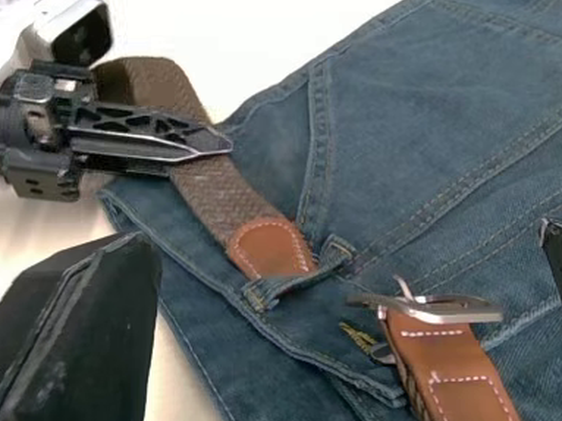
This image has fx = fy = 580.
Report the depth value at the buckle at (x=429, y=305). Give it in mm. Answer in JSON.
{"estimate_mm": 195}
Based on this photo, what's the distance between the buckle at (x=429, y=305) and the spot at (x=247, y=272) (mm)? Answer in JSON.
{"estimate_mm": 79}
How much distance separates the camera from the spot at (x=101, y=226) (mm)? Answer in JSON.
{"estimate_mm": 314}
